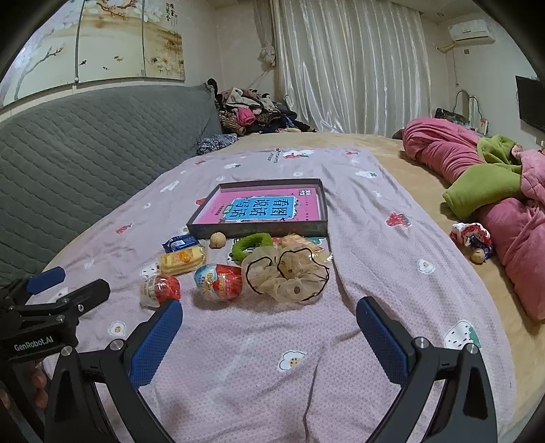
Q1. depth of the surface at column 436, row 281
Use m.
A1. 0.243 m

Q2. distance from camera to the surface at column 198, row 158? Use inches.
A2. 41.3 in

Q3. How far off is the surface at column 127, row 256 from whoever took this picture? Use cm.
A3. 39.6 cm

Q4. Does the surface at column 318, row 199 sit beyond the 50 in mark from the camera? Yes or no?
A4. No

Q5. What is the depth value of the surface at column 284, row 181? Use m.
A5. 0.592 m

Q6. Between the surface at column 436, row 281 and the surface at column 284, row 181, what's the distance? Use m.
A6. 0.471 m

